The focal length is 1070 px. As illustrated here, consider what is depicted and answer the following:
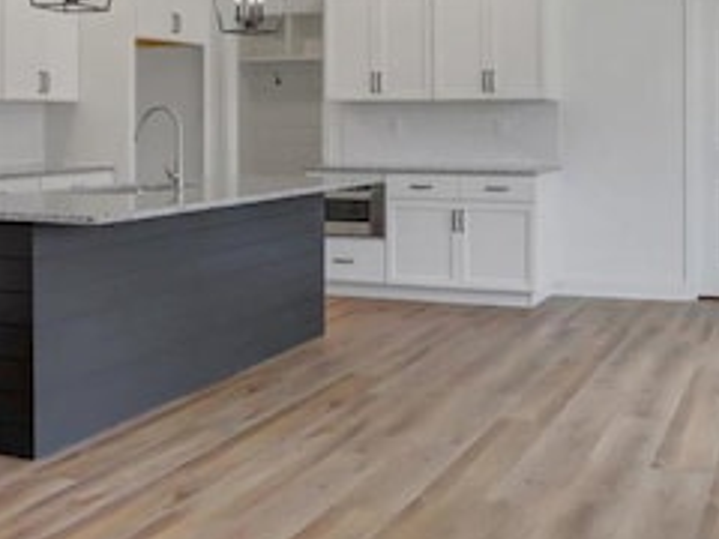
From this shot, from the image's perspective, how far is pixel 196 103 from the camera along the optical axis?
8243 mm

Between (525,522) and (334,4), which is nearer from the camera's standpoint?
(525,522)

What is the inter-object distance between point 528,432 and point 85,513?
1655 millimetres

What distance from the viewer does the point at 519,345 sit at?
18.8ft

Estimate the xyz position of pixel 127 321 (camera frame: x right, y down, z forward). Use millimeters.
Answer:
(-908, 193, 4394)

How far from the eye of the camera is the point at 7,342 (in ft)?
13.1

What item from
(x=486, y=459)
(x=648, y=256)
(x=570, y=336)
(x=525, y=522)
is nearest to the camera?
(x=525, y=522)

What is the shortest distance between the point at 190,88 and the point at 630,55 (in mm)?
3380

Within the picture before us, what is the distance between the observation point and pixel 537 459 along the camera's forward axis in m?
3.87

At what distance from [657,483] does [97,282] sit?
86.1 inches

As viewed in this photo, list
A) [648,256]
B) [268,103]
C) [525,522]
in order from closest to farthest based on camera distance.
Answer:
[525,522], [648,256], [268,103]

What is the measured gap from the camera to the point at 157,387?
4598 millimetres

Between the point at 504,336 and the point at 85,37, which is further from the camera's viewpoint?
the point at 85,37

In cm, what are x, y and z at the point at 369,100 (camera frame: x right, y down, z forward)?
(8, -119, 743)

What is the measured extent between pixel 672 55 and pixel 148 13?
3.59 meters

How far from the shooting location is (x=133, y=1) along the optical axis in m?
7.27

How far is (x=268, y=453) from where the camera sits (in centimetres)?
399

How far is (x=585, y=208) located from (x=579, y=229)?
0.15 metres

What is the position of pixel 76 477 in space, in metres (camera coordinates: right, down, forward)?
(-0.94, 0.68, 3.80)

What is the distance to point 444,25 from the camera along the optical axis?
7042mm

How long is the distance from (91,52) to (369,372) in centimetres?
354

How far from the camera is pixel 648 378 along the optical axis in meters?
4.97
